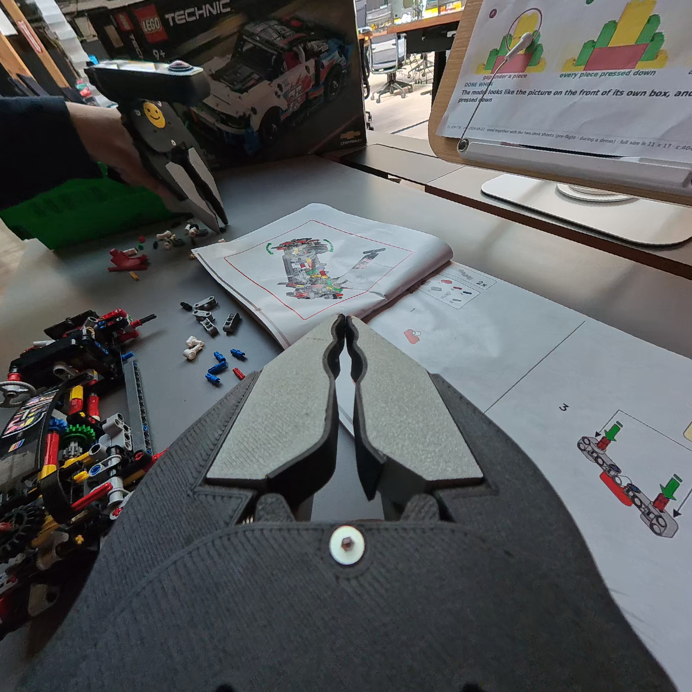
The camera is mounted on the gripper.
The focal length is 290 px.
Input: Tell me how far into the scene the spot at (80, 499) sits, measured from the camera. I need it in cm. No need to be exact. Leave out the unit.
Output: 14
Input: depth of the spot at (53, 261)
I need it in cm. No need to be exact. Leave out the unit.
Output: 47
Input: Find the depth of the spot at (65, 527). I need it in cm. No need to be exact. Leave out the unit.
Output: 16
Input: Measure how much further back the spot at (656, 378) is relative to the spot at (94, 638). I need it in cm. No need to be exact. Leave out the unit.
Output: 14
Input: How far would I have to move to get from the spot at (363, 289) to the spot at (656, 378) in a straight line? I need it in cm. No need to be exact. Leave out the unit.
Output: 21
